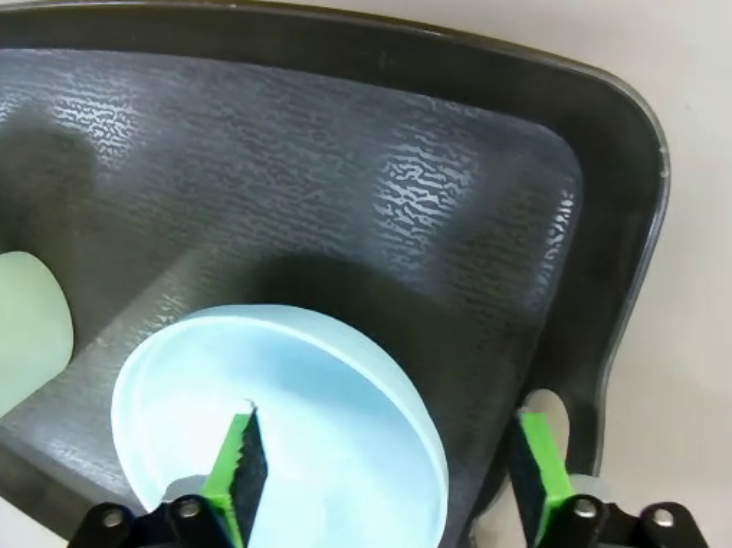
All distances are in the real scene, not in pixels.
Euclidean the spot at (696, 9)–the spot at (327, 45): 12.2 centimeters
the spot at (548, 376) depth value: 16.8 centimeters
the spot at (327, 45) depth estimate: 14.7 centimeters
camera-to-spot at (232, 281) distance: 19.5 centimeters
the spot at (255, 253) z-depth: 18.9 centimeters
